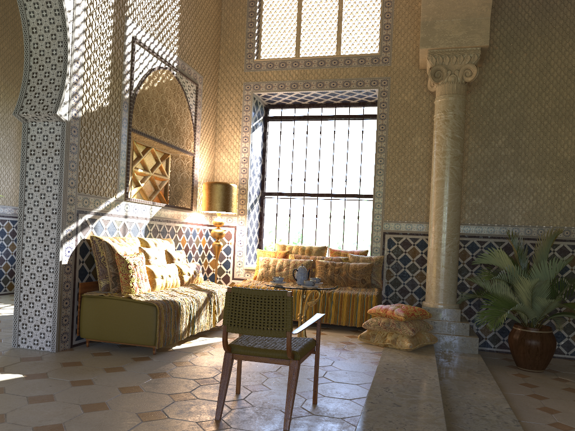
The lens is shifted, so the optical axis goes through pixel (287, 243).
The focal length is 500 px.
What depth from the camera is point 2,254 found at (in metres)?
12.0

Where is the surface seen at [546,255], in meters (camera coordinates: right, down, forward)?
(4.44, 0.21, 8.51)

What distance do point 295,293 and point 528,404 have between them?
4430mm

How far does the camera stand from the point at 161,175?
9701 millimetres

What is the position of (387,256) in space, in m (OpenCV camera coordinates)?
(2.11, 0.27, 10.47)

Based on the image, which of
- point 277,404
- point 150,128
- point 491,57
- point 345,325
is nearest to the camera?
point 277,404

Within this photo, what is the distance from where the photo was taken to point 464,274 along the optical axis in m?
10.1

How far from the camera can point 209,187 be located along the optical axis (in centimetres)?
1029

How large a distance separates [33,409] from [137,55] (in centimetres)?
596

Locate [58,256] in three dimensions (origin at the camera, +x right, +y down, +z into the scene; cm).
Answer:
(-305, 17, 663)

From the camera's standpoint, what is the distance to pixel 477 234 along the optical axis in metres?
10.0

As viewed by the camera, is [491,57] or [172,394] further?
[491,57]

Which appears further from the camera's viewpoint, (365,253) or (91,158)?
(365,253)

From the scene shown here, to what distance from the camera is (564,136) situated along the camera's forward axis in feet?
31.6

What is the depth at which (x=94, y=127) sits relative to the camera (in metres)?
7.23

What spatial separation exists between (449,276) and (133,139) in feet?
20.5

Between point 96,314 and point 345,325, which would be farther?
point 345,325

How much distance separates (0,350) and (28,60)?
12.9 feet

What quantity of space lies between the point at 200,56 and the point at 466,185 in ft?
20.2

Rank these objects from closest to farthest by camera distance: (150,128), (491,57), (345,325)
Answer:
1. (150,128)
2. (345,325)
3. (491,57)

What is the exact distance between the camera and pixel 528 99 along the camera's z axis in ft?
32.2

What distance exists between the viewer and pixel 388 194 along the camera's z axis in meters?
10.5

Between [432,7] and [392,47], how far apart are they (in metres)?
1.49
